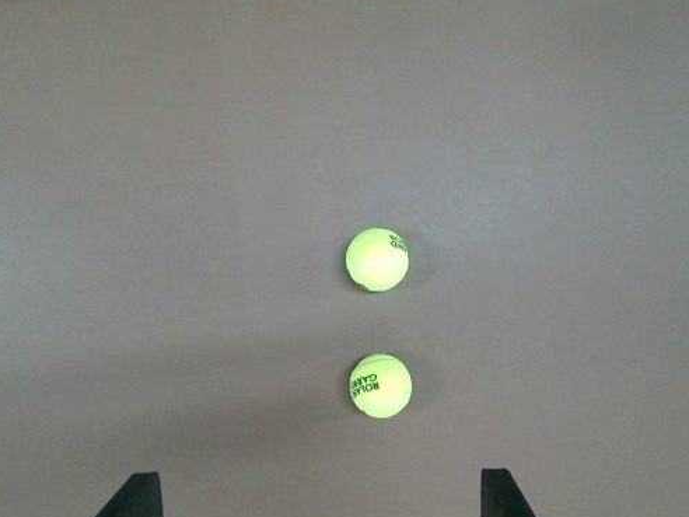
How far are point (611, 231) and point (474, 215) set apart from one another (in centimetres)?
16.0

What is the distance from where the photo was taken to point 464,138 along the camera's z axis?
0.622 meters

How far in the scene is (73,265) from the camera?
2.041 ft

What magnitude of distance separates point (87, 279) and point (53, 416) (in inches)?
6.38

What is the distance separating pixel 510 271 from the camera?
0.618 m

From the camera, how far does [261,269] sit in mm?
621

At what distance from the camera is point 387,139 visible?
0.623 metres

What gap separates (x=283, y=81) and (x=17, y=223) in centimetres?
34.3

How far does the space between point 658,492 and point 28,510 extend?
0.731 metres

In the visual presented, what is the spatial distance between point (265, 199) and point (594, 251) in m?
0.382

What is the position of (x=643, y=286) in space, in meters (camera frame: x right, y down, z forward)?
(0.346, 0.032, 0.615)

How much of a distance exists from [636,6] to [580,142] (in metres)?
0.169

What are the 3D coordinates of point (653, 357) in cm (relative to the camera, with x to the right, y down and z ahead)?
(35.9, 11.6, 61.3)

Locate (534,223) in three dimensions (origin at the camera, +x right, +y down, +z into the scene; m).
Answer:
(0.218, -0.040, 0.618)

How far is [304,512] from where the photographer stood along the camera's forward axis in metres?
0.612

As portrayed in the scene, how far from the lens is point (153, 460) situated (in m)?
0.614

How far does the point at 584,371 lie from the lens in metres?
0.614

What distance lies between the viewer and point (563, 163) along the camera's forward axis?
0.619 m
